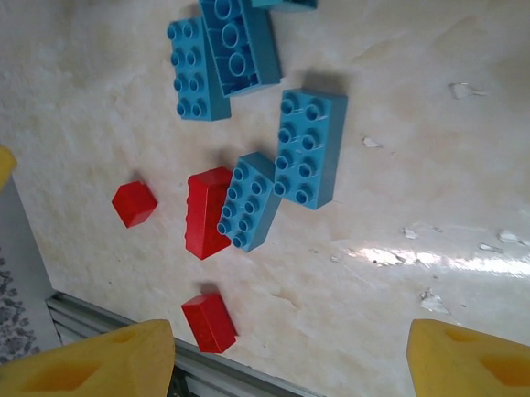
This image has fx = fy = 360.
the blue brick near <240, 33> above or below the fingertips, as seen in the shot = above
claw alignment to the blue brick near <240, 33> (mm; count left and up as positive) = [+27, +70]
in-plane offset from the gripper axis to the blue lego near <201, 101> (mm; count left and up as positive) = [+57, +29]
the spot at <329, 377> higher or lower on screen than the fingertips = lower
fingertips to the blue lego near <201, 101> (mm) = 187
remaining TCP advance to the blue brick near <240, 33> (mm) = 154
